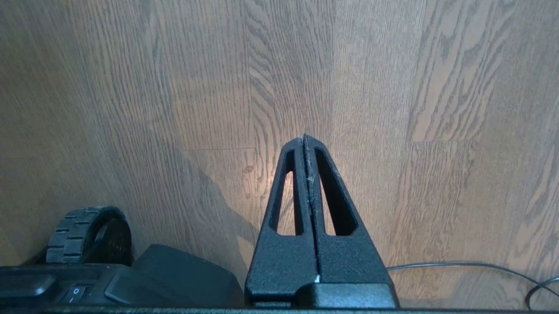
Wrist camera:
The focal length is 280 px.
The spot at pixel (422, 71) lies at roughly 417 mm from the camera.
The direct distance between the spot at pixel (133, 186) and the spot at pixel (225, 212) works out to 171 mm.
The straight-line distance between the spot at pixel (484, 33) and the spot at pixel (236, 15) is 354 mm.
